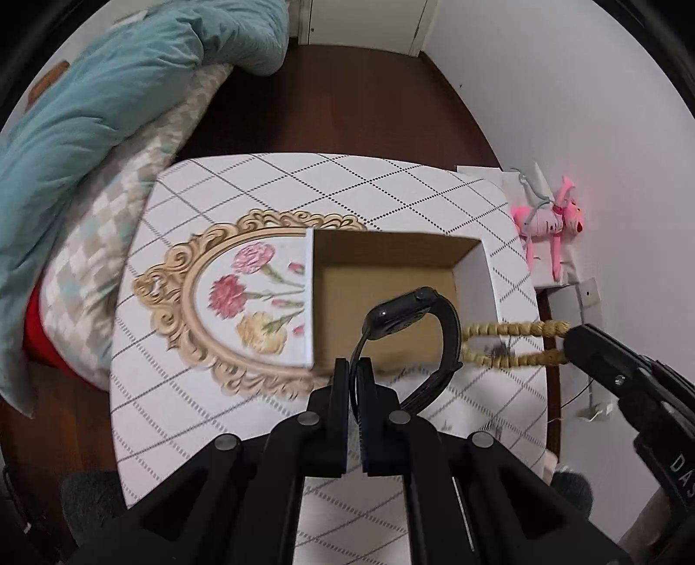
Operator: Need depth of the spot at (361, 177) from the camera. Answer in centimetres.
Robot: Roughly 34.0 centimetres
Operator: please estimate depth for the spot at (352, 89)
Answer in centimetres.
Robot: Roughly 111.3 centimetres
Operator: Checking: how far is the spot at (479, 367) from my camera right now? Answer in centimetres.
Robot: Roughly 28.1 centimetres
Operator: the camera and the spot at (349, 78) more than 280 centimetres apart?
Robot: No
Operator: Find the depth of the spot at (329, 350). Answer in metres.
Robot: Roughly 0.263 metres
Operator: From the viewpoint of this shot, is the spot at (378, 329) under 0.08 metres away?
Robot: No
